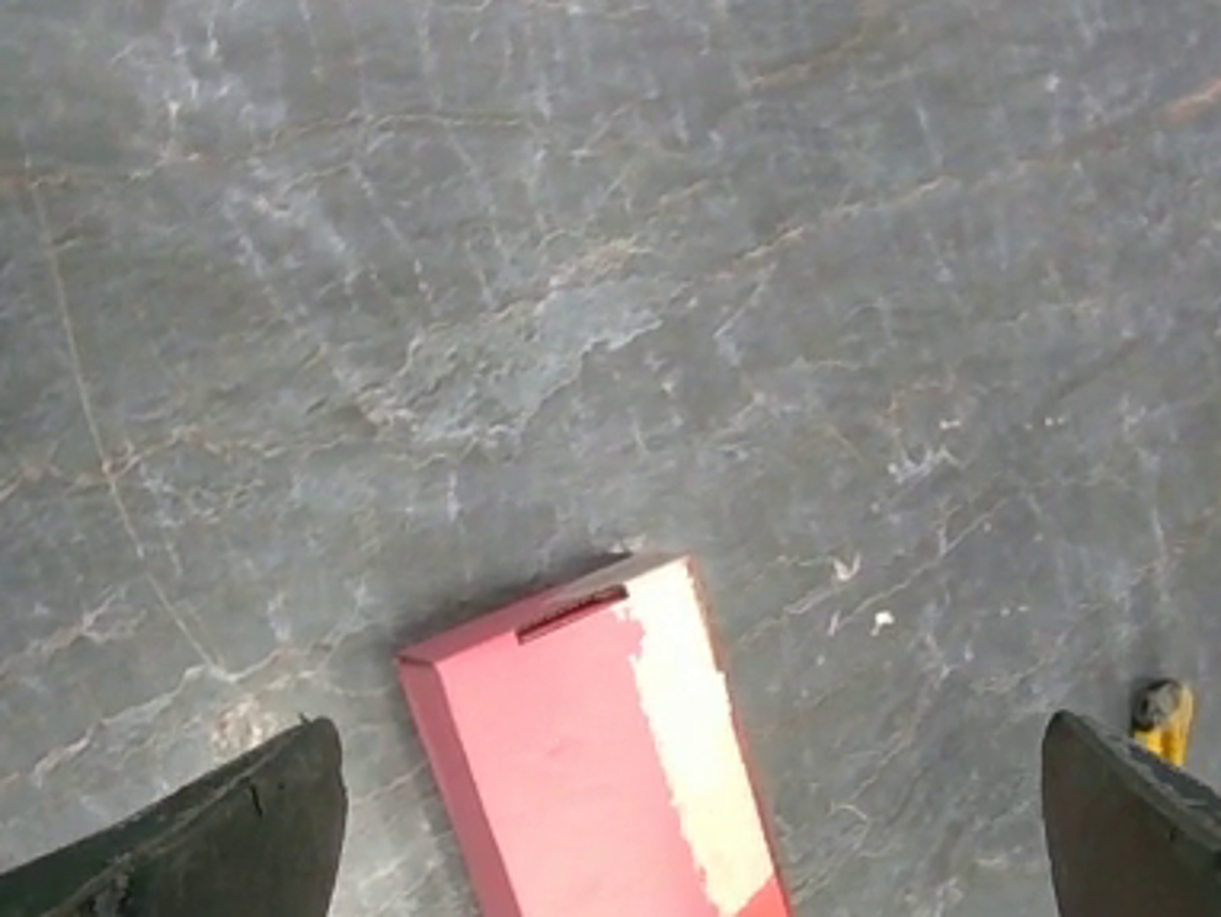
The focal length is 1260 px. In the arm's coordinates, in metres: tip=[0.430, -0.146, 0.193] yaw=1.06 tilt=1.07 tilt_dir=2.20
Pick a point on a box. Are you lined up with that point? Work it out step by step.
Box: at (576, 726)
Where the gripper would land if it went straight down: (228, 705)
Offset right in the image ~ 0.080 m
Offset up in the image ~ -0.008 m
Image right, in the arm's axes = (cos(yaw), sin(yaw)) = (cos(1.06), sin(1.06)) = (0.489, 0.872)
Image up, in the arm's axes = (-sin(yaw), cos(yaw)) = (-0.872, 0.489)
Move = offset right * image right + offset up * image up = 0.080 * (0.489, 0.872) + (-0.008) * (-0.872, 0.489) = (0.046, 0.066) m
New position = tip + move = (0.430, -0.146) + (0.046, 0.066) = (0.476, -0.080) m
Length of the move = sqrt(0.046**2 + 0.066**2) = 0.080 m
Lined up (within 0.02 m)? 0.080 >= 0.02, so no
